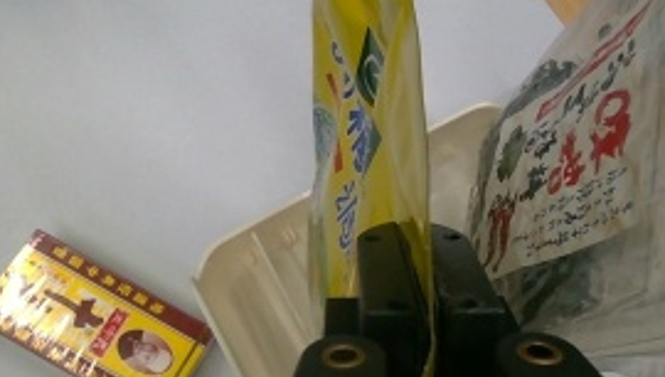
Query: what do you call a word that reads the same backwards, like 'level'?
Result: It's called a palindrome.
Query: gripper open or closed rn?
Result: Closed on a yellow packet.
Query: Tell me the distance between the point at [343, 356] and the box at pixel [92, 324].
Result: Close to 275mm.
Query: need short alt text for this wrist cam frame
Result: A black gripper holds a yellow printed packet above a cream tray, with a small box to the left and a clear plastic bag to the right.
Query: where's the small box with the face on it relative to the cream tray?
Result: It's to the left of the cream tray, on the pale surface.
